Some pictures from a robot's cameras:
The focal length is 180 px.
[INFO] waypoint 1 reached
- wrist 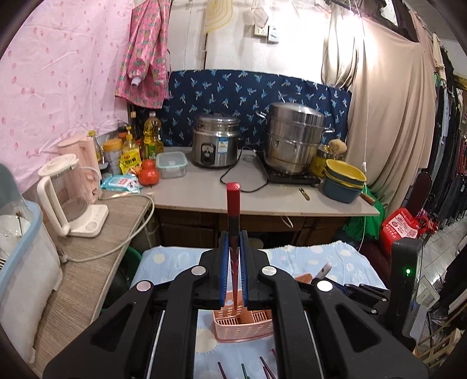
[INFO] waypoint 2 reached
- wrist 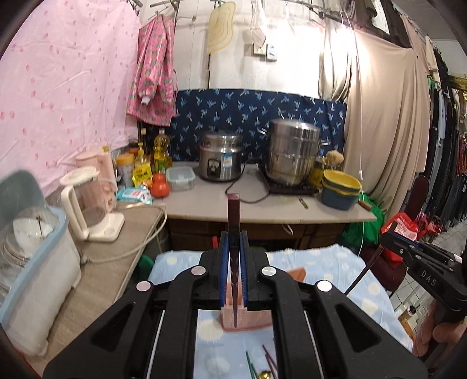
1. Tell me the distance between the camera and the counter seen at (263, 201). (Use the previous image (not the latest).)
approx. 70 centimeters
